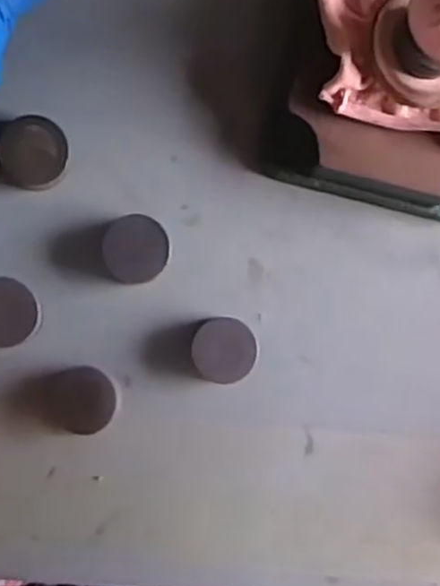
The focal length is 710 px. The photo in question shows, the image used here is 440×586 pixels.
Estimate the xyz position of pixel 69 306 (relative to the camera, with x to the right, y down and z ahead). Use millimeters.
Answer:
(-75, 7, 356)

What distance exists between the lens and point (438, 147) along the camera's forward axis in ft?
1.134

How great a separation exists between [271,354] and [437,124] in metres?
0.136

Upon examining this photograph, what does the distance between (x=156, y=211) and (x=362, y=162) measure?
0.103 metres

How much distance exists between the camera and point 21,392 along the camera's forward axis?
0.348 metres

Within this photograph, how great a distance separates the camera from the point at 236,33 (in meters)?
0.366

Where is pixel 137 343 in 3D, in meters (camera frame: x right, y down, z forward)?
(-0.042, 0.026, 0.360)

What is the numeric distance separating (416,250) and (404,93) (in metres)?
0.083

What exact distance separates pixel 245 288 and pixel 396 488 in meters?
0.134

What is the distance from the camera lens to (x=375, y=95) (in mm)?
341

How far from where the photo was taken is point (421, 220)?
377 mm

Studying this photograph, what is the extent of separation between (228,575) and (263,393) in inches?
3.76

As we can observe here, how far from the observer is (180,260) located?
14.23 inches

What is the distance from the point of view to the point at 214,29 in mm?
367

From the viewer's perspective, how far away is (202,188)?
360 mm

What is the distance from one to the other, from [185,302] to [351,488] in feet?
0.431

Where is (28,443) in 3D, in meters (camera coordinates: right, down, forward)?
(-0.096, 0.076, 0.351)

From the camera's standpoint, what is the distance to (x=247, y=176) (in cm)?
36.4
